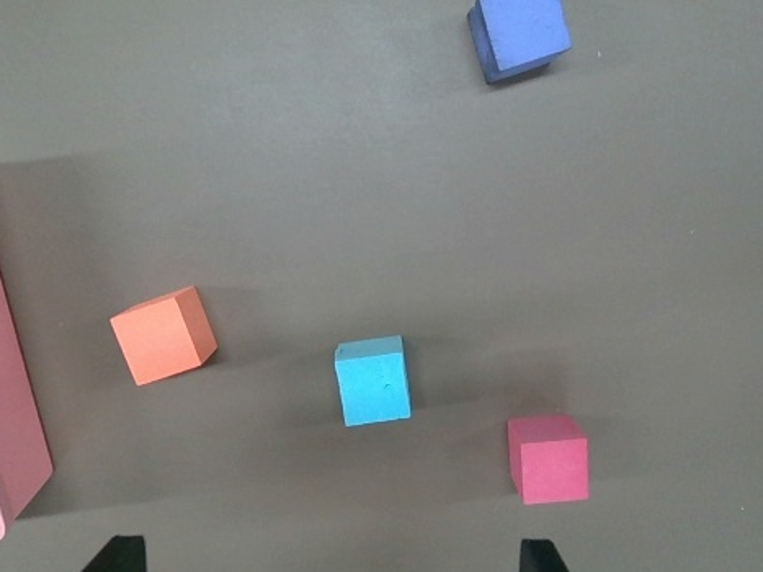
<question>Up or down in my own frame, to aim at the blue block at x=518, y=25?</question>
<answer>Up.</answer>
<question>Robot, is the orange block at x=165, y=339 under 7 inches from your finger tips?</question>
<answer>No.</answer>
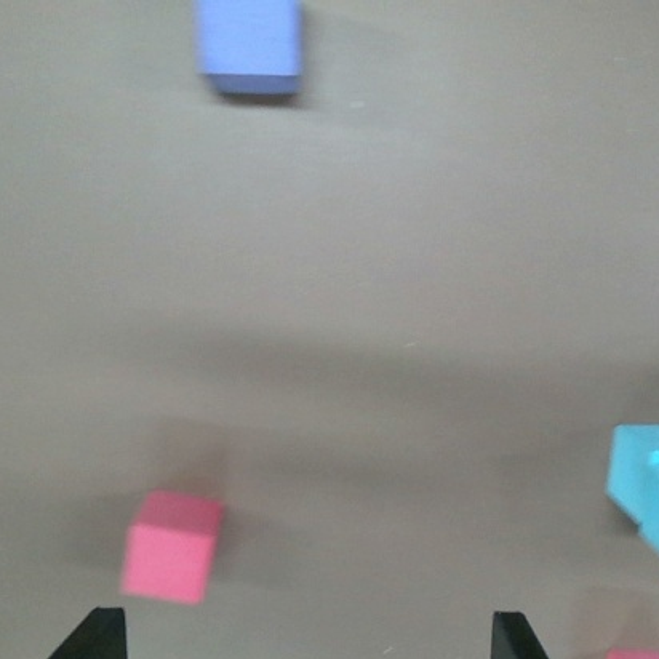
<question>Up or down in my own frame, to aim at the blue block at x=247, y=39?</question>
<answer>Up.</answer>
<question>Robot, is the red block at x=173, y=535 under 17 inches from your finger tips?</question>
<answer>Yes.</answer>
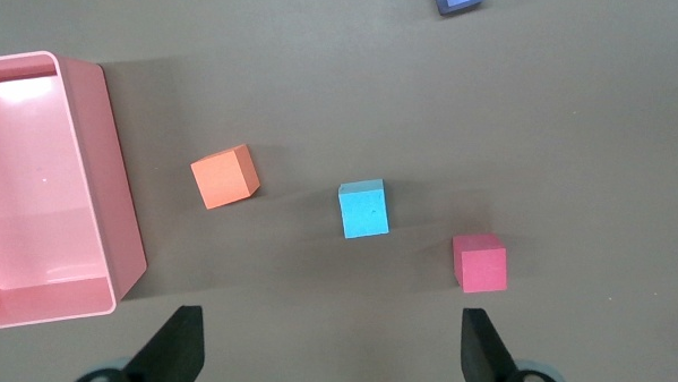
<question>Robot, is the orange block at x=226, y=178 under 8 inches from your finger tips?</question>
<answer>No.</answer>
